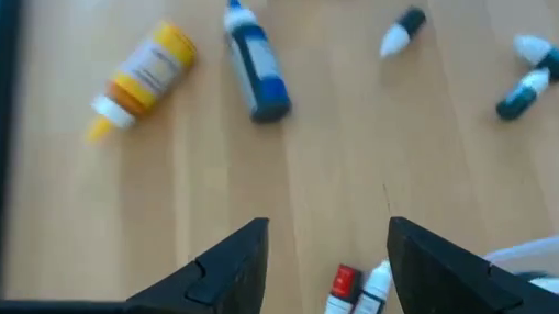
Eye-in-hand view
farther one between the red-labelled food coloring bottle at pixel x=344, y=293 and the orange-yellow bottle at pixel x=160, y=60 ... orange-yellow bottle
